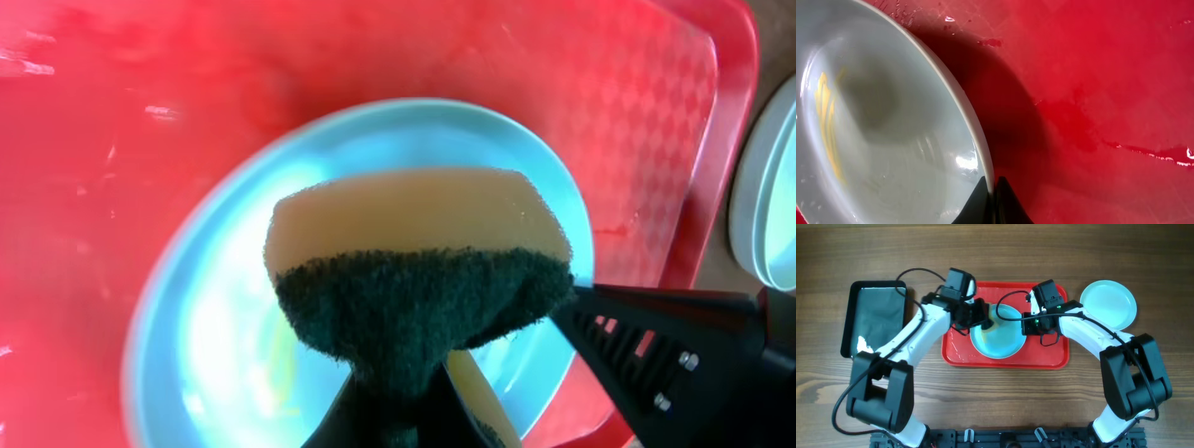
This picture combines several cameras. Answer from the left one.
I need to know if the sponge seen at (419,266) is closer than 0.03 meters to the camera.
Nope

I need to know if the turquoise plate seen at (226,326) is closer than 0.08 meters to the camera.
Nope

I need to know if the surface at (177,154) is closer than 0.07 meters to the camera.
Nope

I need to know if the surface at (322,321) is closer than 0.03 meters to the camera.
Nope

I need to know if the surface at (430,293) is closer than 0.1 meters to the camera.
Yep

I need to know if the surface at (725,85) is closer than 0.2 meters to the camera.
Nope

